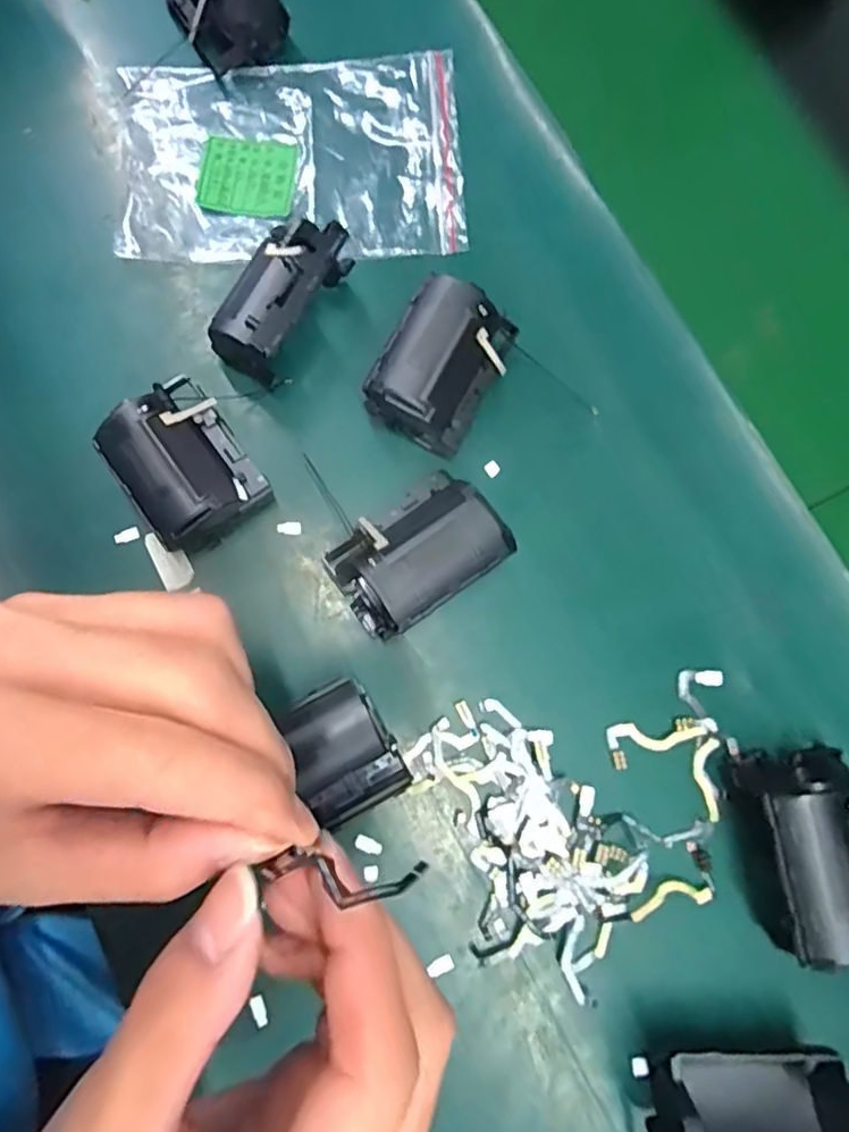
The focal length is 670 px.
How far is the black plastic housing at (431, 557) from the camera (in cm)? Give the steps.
Edge pixels: (346, 602), (488, 502)
True span ≈ 7.6 cm
Apparent span = √((488 - 346)² + (602 - 502)²) = 174 px
Distance from the camera = focal length × true span / apparent span = 670 × 7.6 / 174 = 29.3 cm
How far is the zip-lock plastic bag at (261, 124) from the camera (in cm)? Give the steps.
Edge pixels: (120, 169), (460, 151)
True span ≈ 17.9 cm
Apparent span = √((460 - 120)² + (169 - 151)²) = 340 px
Distance from the camera = focal length × true span / apparent span = 670 × 17.9 / 340 = 35.3 cm
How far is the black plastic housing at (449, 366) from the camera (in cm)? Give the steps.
Edge pixels: (483, 290), (399, 434)
True span ≈ 7.7 cm
Apparent span = √((483 - 399)² + (434 - 290)²) = 167 px
Distance from the camera = focal length × true span / apparent span = 670 × 7.7 / 167 = 30.9 cm
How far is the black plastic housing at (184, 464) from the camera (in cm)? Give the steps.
Edge pixels: (126, 400), (218, 539)
True span ≈ 7.5 cm
Apparent span = √((218 - 126)² + (539 - 400)²) = 167 px
Distance from the camera = focal length × true span / apparent span = 670 × 7.5 / 167 = 30.1 cm
